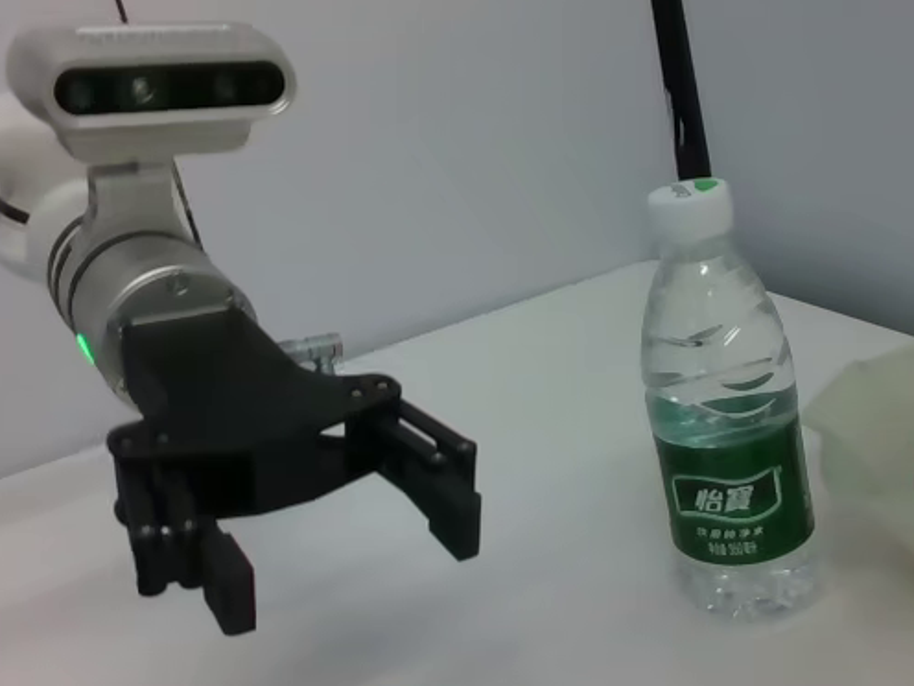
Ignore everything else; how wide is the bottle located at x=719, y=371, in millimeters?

57

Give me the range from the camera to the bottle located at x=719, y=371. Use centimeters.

42.5

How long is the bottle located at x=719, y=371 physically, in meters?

0.179

